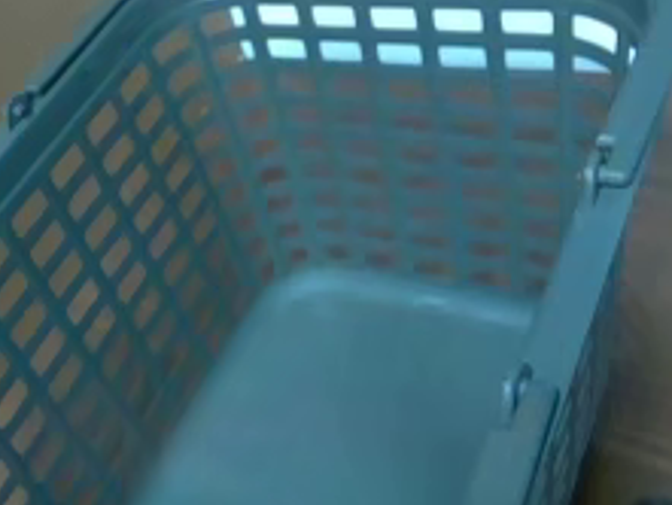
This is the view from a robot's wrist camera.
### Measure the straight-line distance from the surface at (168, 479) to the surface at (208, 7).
292 millimeters

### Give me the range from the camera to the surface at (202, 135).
615 millimeters

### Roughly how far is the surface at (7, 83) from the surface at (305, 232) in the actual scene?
233 millimeters

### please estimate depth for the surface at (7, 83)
661 millimeters

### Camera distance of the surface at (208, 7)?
571 millimeters

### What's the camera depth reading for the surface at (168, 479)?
620 millimeters

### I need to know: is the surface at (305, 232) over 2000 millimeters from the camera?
No

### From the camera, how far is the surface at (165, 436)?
627 millimeters

